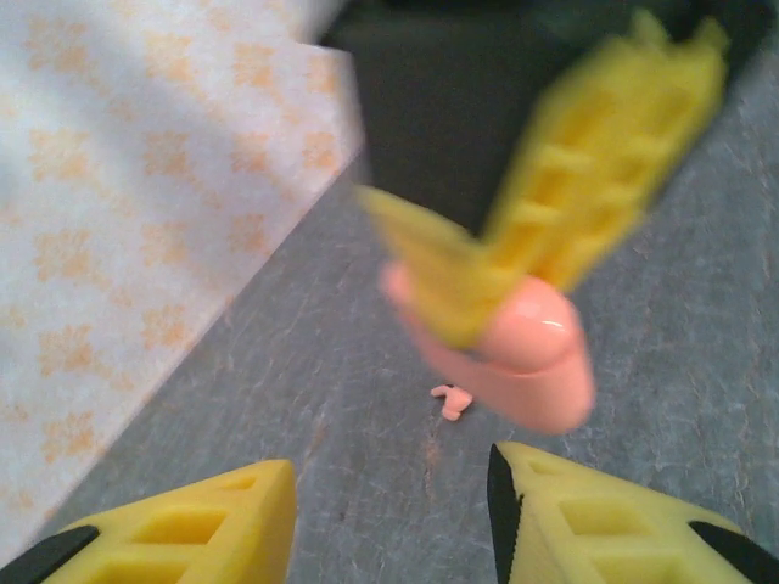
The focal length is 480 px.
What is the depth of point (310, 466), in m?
0.351
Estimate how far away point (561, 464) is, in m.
0.080
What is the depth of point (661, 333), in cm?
27.8
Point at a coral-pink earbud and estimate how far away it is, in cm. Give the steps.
Pixel: (452, 400)
Edges: (435, 388), (463, 411)
Apparent size = √((463 − 435)² + (411 − 388)²) = 36 px
Physical size ≈ 2.5 cm
Distance from the camera = focal length × physical size ÷ apparent size = 480 × 2.5 ÷ 36 = 33.3 cm
